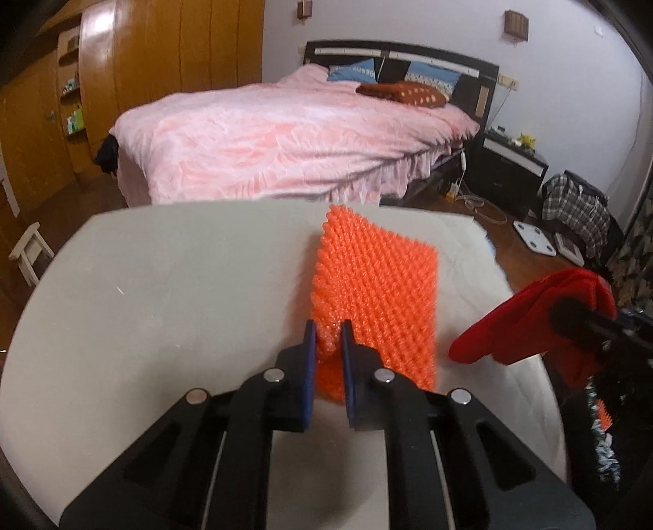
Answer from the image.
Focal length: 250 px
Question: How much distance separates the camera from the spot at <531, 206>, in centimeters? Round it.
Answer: Around 144 cm.

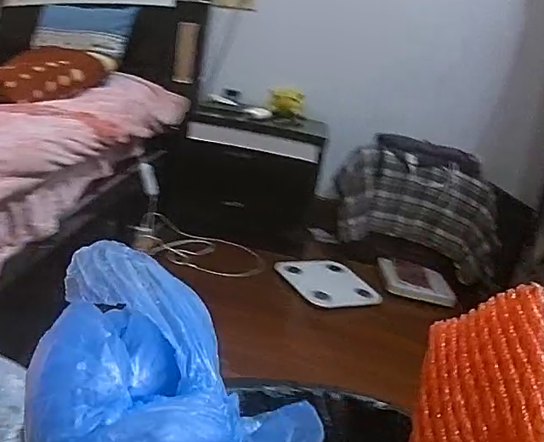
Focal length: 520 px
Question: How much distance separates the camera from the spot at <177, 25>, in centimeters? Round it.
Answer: Around 204 cm.

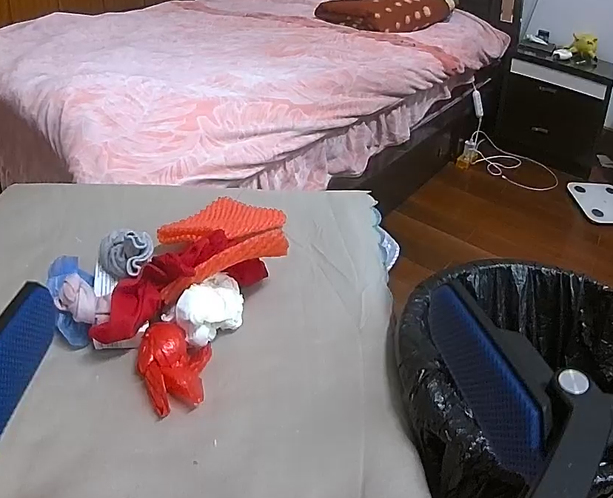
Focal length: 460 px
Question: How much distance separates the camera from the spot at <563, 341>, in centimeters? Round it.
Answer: Around 53 cm.

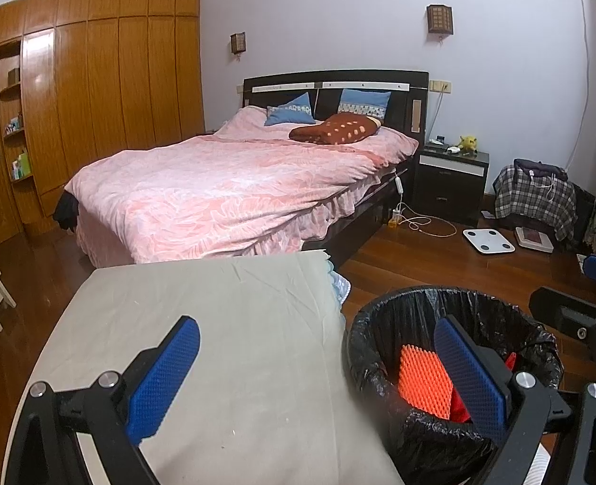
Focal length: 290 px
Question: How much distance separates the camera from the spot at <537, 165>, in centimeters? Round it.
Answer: Around 145 cm.

